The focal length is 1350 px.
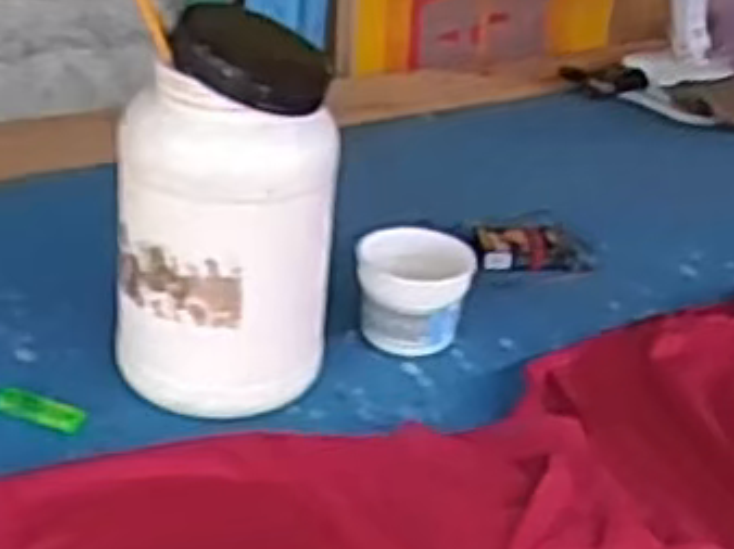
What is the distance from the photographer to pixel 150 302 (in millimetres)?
944

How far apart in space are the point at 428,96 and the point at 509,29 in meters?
0.177

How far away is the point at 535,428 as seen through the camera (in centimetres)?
99.5

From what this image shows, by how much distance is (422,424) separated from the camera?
3.279 ft

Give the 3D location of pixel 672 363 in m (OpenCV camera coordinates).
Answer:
(0.247, 0.072, 1.081)

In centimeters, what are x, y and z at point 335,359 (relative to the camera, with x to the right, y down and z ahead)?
(-2.5, 6.7, 107.4)

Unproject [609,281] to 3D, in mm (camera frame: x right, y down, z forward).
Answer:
(219, 6, 1213)

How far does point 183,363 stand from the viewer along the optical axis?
37.63 inches

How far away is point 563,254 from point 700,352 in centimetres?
18.9

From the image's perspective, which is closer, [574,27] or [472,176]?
[472,176]

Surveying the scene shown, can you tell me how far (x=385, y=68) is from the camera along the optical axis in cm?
171.6

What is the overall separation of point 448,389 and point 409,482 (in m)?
0.169

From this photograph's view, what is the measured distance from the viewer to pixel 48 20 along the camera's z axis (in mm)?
1537

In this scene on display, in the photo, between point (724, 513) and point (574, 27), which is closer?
point (724, 513)

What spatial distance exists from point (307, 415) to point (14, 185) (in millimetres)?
416

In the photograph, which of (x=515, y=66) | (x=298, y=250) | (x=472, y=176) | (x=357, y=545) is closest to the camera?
(x=357, y=545)

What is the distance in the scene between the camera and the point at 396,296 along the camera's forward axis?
3.484 feet

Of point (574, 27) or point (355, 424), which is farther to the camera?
point (574, 27)

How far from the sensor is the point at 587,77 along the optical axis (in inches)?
62.39

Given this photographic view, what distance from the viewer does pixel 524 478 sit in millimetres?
882

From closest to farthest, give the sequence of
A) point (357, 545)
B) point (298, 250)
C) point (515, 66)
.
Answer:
1. point (357, 545)
2. point (298, 250)
3. point (515, 66)

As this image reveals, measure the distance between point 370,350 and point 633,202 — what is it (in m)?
0.395

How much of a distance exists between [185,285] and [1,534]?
0.669 feet
